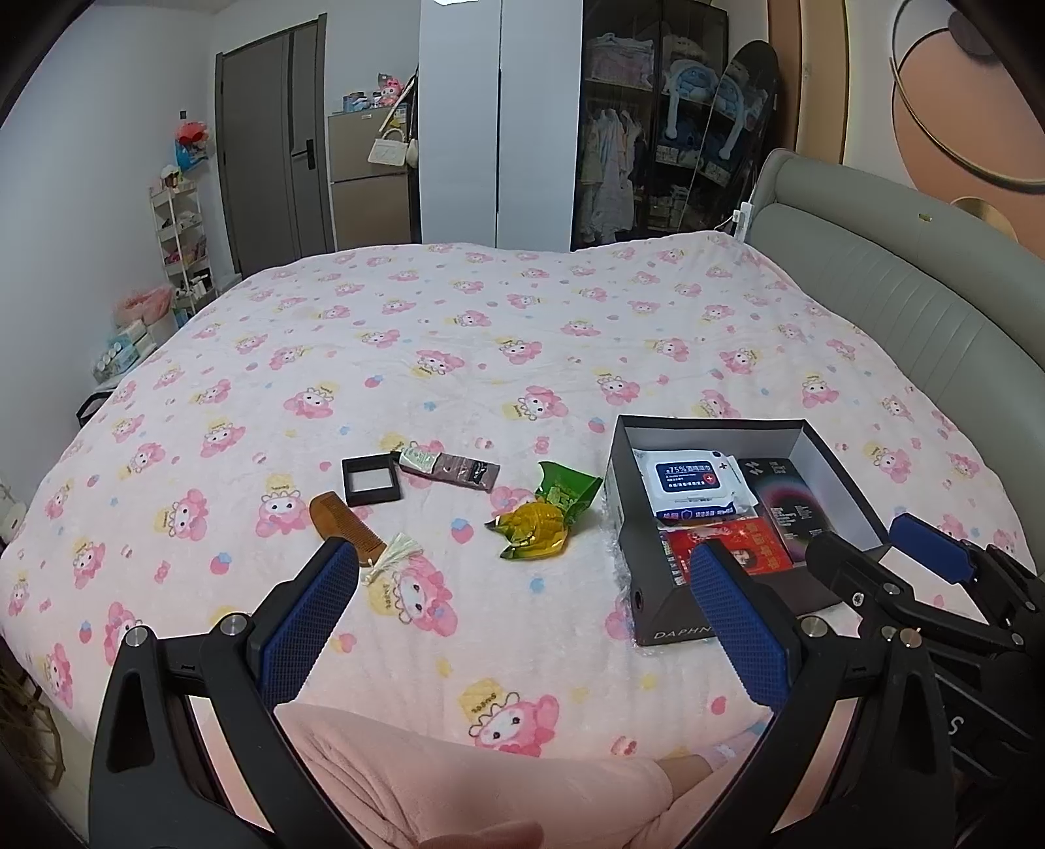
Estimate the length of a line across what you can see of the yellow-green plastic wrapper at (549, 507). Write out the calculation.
Physical size ≈ 12.3 cm
Endpoints: (504, 558), (581, 472)
Size in the image = sqrt((581 - 504)^2 + (558 - 472)^2) = 115 px
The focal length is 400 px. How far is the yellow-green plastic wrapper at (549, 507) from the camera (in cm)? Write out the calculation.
Distance from the camera = focal length * physical size / size in the image = 400 * 12.3 / 115 = 42.8 cm
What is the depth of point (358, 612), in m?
0.341
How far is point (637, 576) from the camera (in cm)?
35.3
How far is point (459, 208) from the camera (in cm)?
173.6
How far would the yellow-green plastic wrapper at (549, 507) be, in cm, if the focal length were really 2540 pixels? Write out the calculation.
Distance from the camera = focal length * physical size / size in the image = 2540 * 12.3 / 115 = 271.7 cm
